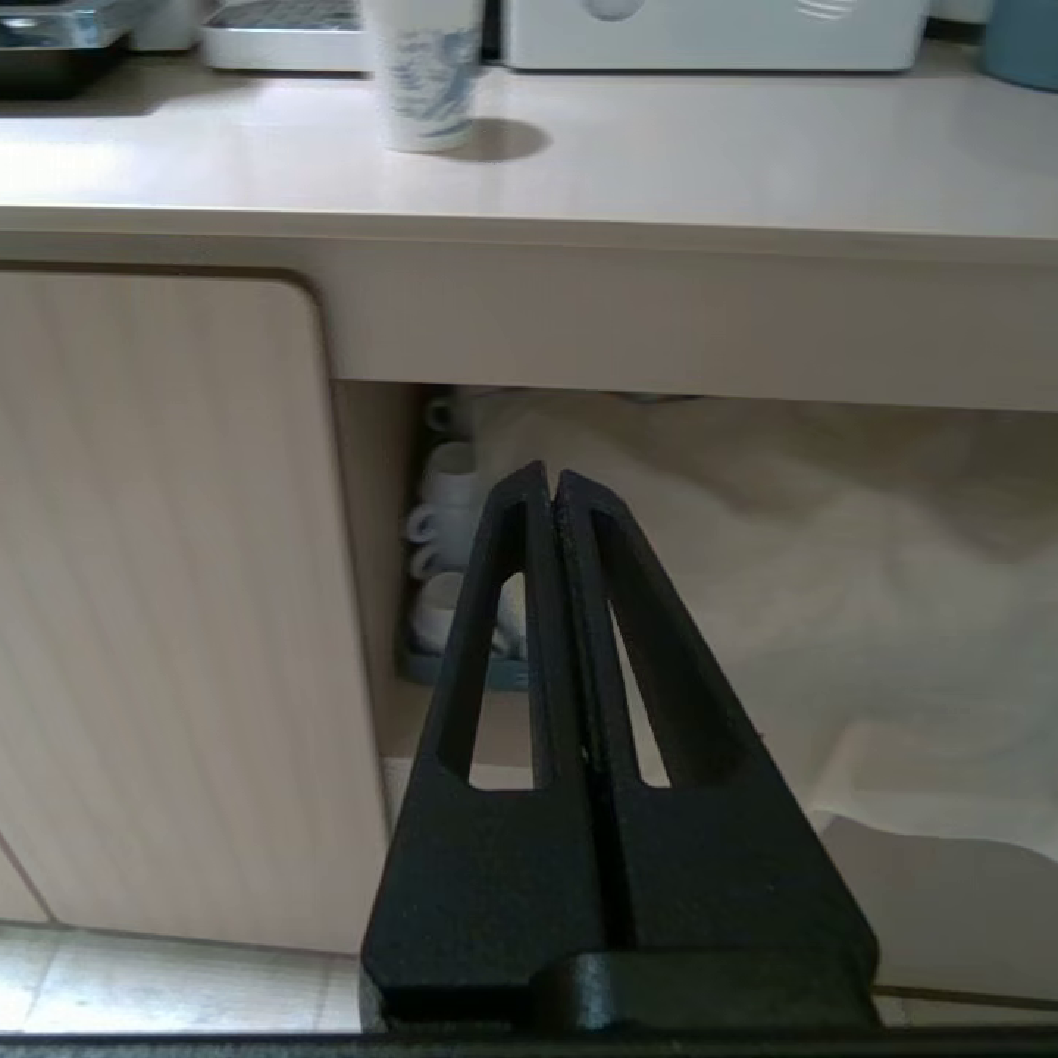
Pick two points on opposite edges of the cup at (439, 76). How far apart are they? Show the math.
Physical span: about 5.6 cm
Opposite edges: (373, 76), (475, 76)
Span in pixels = 475 - 373 = 102 px
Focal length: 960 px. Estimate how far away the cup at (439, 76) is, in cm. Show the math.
Distance from the camera = focal length * physical span / span in pixels = 960 * 5.6 / 102 = 52.7 cm
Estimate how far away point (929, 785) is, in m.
0.793
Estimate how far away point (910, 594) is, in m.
0.763
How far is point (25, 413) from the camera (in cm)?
59.4
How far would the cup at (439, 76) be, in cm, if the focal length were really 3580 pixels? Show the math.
Distance from the camera = focal length * physical span / span in pixels = 3580 * 5.6 / 102 = 196.5 cm
